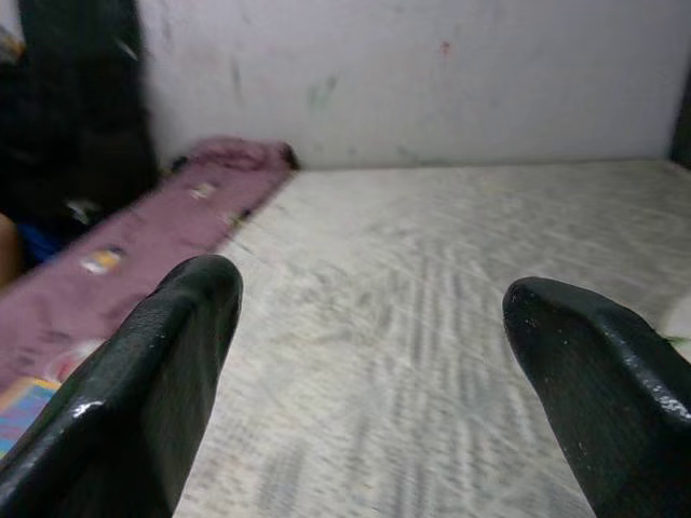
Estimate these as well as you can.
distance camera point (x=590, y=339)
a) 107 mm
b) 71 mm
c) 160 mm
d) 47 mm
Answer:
b)
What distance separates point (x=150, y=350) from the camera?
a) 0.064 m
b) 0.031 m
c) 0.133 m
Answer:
a)
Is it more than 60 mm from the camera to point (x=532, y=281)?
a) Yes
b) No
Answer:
a)
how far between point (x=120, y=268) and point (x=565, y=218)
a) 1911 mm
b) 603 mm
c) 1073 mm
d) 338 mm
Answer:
c)
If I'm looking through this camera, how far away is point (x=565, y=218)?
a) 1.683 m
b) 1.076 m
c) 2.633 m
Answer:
b)
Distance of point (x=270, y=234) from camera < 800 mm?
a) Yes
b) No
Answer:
b)
